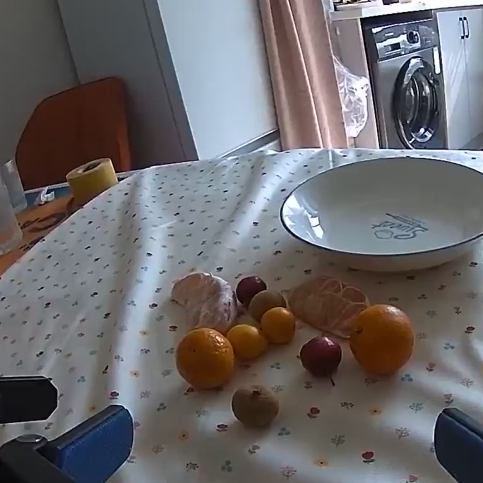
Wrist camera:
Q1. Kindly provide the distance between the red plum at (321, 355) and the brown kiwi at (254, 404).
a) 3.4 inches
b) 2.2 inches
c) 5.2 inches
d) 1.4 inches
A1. b

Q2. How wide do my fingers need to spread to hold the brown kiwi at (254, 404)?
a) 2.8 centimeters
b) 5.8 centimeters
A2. a

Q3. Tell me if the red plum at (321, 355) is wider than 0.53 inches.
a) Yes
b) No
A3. a

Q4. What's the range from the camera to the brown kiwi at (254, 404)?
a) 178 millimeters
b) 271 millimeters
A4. b

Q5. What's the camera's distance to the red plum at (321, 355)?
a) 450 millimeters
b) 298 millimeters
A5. b

